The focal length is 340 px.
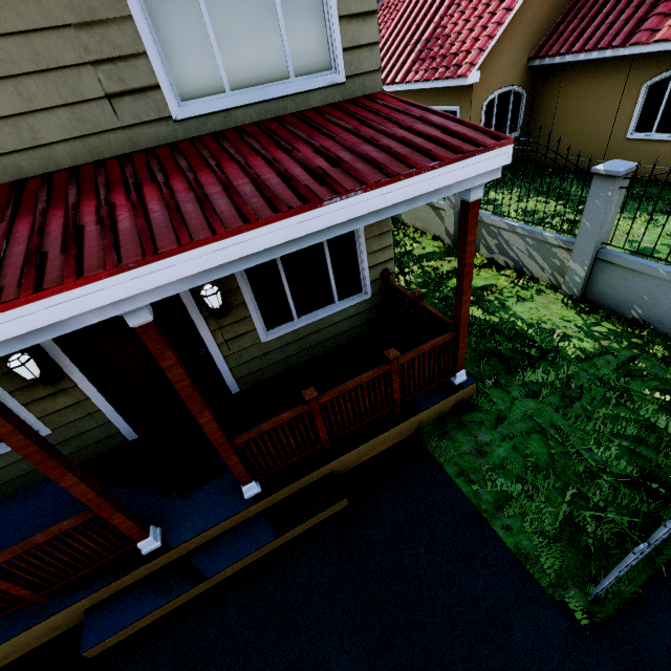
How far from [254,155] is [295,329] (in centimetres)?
279

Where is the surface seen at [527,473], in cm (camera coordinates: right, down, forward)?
(234, 168, 408)

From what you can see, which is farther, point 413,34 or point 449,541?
point 413,34

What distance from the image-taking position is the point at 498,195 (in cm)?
1127

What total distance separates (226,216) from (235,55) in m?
2.25

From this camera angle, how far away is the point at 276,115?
150 inches

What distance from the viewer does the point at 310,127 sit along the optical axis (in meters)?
3.53

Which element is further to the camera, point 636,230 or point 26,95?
point 636,230

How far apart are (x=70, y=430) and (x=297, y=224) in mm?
4511

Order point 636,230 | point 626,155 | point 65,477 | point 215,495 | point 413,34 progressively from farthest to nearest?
1. point 413,34
2. point 626,155
3. point 636,230
4. point 215,495
5. point 65,477

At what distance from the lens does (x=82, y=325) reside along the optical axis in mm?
2225

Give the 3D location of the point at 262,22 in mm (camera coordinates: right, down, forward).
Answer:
(-739, -3176, 3404)

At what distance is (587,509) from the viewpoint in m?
3.77

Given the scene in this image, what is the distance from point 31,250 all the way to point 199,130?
84.3 inches

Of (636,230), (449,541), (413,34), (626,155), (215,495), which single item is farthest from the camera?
(413,34)

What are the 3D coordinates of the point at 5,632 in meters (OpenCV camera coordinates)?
(-3.32, 3.00, 3.38)

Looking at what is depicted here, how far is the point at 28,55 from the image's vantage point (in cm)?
281

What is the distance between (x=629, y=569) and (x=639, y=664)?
753 millimetres

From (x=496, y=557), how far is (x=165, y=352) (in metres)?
3.88

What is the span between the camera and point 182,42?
322cm

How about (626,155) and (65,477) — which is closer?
(65,477)

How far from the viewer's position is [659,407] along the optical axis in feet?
14.9

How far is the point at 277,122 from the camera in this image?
3.71 metres
